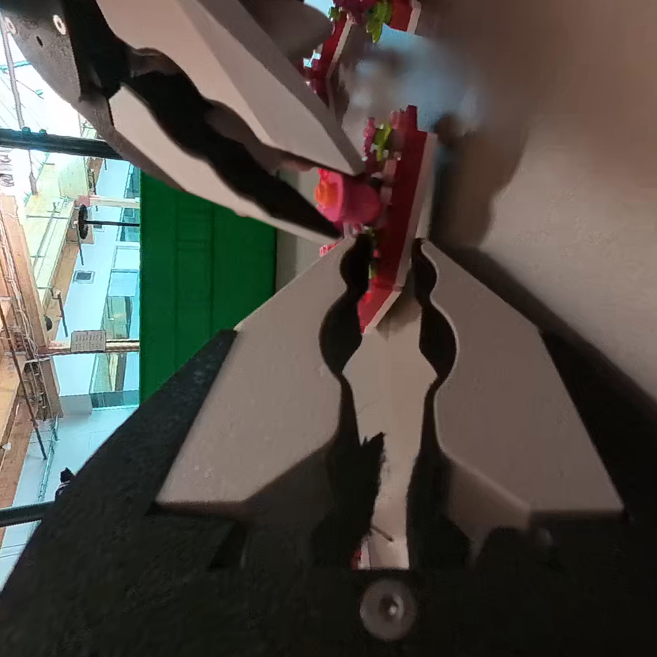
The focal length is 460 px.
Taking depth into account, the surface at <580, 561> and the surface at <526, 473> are 1.3 centimeters apart.
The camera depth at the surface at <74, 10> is 15.2 centimeters.
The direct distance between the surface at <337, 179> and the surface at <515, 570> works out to 10.8 centimeters.
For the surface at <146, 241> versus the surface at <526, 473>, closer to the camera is the surface at <526, 473>.
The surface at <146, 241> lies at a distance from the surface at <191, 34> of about 25.3 centimeters.
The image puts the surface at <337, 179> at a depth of 13.3 centimeters.
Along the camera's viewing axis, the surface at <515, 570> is 5.6 centimeters out.
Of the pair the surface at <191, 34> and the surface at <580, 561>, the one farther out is the surface at <191, 34>.
